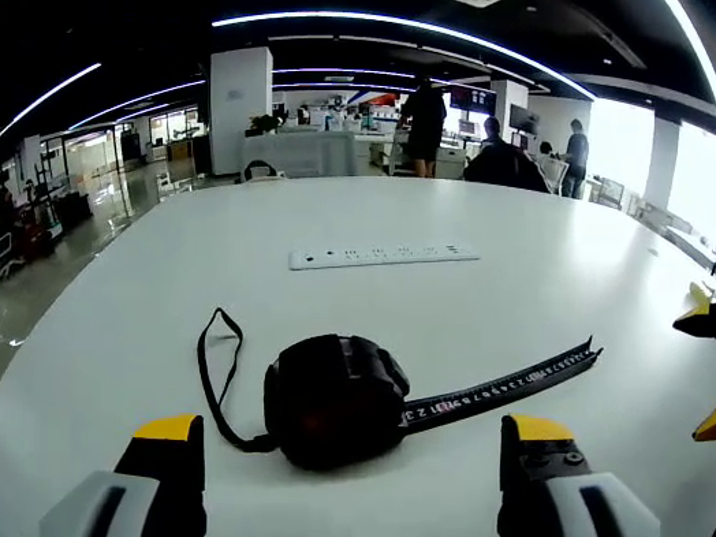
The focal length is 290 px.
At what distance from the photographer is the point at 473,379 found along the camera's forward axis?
0.229 m

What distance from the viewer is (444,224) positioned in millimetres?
568

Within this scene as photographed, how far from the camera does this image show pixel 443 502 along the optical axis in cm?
13.4

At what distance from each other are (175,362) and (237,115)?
17.175 feet

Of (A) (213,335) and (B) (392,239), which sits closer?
(A) (213,335)

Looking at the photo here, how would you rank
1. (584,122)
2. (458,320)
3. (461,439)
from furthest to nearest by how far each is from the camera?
(584,122) → (458,320) → (461,439)

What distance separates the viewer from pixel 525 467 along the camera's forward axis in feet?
0.194

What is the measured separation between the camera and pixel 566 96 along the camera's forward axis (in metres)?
4.100

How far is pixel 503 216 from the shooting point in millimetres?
666

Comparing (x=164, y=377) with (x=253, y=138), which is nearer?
(x=164, y=377)

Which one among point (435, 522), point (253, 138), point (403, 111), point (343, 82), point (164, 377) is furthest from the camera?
point (343, 82)

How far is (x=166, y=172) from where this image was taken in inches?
171.10

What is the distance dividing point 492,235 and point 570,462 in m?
0.536

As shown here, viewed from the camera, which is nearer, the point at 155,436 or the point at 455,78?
the point at 155,436

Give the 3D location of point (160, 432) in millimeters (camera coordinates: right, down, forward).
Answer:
(-69, 55, 70)

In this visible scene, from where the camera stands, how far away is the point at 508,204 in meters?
0.787

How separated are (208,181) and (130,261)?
15.205 ft

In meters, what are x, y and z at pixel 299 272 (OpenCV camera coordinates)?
(-0.078, 0.005, 0.382)

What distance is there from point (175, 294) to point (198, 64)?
5.908m

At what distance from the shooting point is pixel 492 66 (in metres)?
4.150

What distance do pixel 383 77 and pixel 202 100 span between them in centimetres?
379.2

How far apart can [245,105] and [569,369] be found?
540.5 cm

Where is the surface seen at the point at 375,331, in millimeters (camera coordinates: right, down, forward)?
(17, 63, 284)
